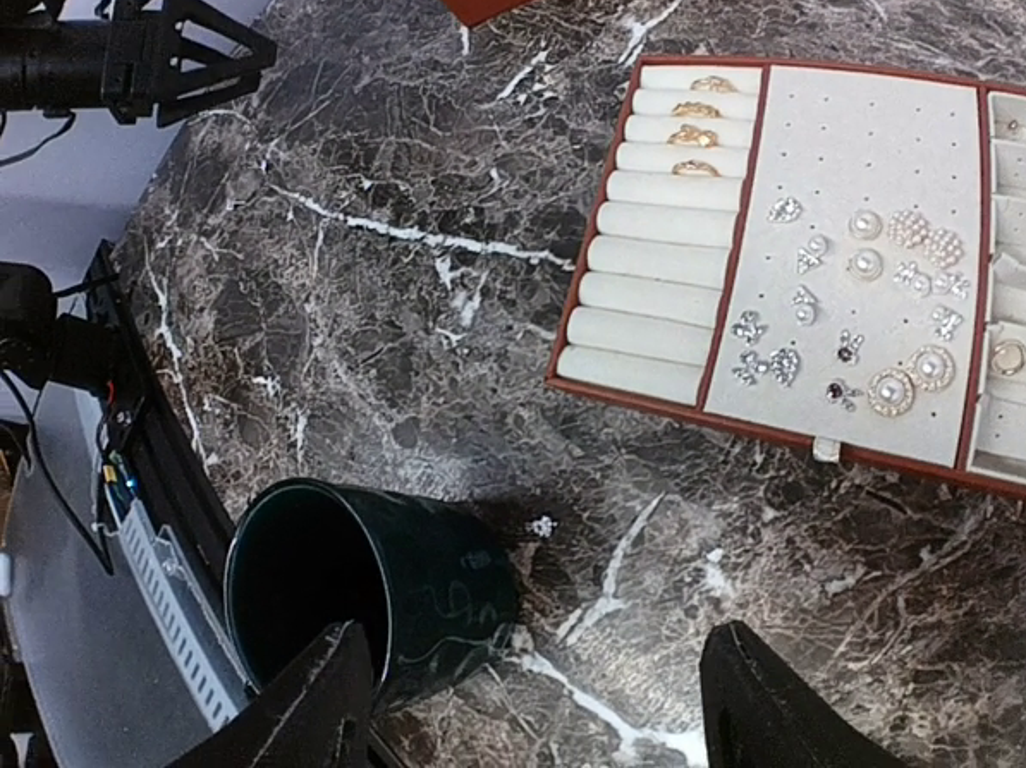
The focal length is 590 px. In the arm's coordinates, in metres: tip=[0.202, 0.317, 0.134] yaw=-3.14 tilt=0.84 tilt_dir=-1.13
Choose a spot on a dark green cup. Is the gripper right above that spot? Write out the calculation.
Dark green cup: pixel (322, 554)
Spot straight below the gripper: (683, 586)
Gap right in the image ≈ -0.137 m
Gap up in the image ≈ 0.011 m
Image right, in the arm's axes = (cos(yaw), sin(yaw)) = (cos(-3.14), sin(-3.14)) = (-1.000, -0.002)
Image up, in the arm's axes = (-sin(yaw), cos(yaw)) = (0.002, -1.000)
Move = gap right × image right + gap up × image up = -0.137 × (-1.000, -0.002) + 0.011 × (0.002, -1.000) = (0.137, -0.011) m
New position = tip + move = (0.202, 0.317) + (0.137, -0.011) = (0.339, 0.306) m
Length of the move = √(0.137² + (-0.011)²) = 0.137 m
Lined up (within 0.02 m)? 0.137 ≥ 0.02, so no
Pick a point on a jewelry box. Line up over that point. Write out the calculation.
Jewelry box: pixel (837, 262)
Spot straight below the gripper: (683, 586)
Gap right in the image ≈ 0.068 m
Gap up in the image ≈ 0.107 m
Image right, in the arm's axes = (cos(yaw), sin(yaw)) = (cos(-3.14), sin(-3.14)) = (-1.000, -0.002)
Image up, in the arm's axes = (-sin(yaw), cos(yaw)) = (0.002, -1.000)
Move = gap right × image right + gap up × image up = 0.068 × (-1.000, -0.002) + 0.107 × (0.002, -1.000) = (-0.068, -0.107) m
New position = tip + move = (0.202, 0.317) + (-0.068, -0.107) = (0.134, 0.210) m
Length of the move = √((-0.068)² + (-0.107)²) = 0.127 m
Lined up already (within 0.02 m)? 0.127 ≥ 0.02, so no
